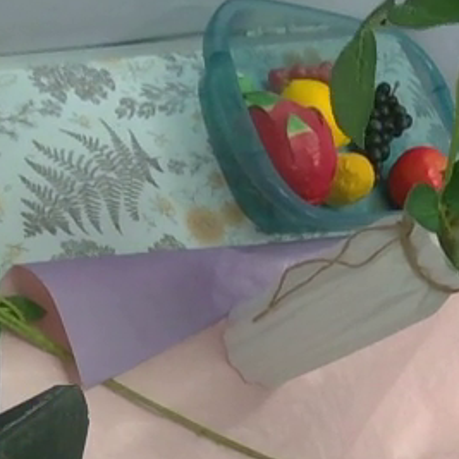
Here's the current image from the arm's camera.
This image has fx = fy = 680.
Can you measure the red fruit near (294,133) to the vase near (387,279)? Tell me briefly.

roughly 217 mm

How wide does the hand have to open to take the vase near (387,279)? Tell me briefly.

Just about 80 mm.

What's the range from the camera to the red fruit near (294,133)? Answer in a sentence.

I'd say 615 mm.

